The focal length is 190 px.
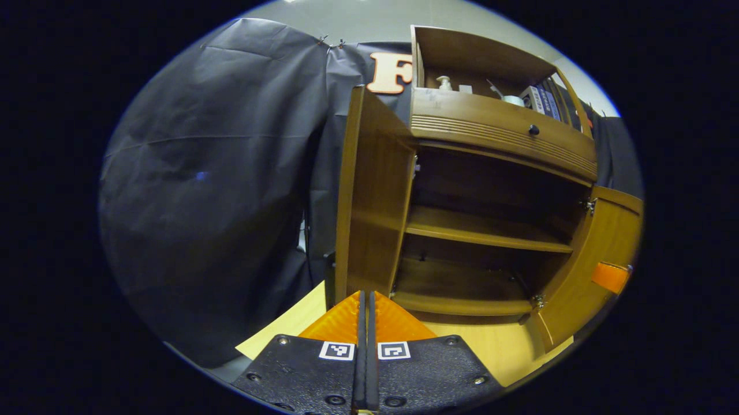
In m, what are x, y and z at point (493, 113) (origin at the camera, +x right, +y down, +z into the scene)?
(0.257, -0.224, 0.268)

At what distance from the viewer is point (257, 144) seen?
1.381 feet

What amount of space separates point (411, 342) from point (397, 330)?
0.02 metres

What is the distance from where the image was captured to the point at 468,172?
1.885 feet

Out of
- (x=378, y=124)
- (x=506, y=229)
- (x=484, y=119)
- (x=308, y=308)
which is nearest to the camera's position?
(x=378, y=124)

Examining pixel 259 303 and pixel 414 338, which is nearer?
pixel 414 338

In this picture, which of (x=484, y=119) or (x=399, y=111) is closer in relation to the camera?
(x=484, y=119)

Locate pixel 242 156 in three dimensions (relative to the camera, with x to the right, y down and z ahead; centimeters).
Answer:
(-33.7, -15.9, 38.7)

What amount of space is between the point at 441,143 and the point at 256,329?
1013 mm

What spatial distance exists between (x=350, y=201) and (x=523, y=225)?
672 mm

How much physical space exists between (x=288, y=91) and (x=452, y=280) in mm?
956

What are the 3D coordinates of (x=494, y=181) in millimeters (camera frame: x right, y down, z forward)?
(451, -112, 550)

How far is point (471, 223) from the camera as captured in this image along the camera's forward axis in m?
0.47

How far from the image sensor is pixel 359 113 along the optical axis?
11.9 centimetres

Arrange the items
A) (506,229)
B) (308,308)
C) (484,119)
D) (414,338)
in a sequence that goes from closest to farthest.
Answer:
(414,338), (484,119), (506,229), (308,308)

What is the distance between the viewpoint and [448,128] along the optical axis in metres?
0.31

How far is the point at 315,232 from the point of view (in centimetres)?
78.4

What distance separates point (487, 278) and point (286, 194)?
821 millimetres

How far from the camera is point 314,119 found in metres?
0.61

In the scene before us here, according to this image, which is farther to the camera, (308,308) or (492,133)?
(308,308)

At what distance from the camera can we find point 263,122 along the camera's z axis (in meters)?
0.42

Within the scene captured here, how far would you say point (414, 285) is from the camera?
21.54 inches

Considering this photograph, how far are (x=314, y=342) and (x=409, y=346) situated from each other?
0.04 m
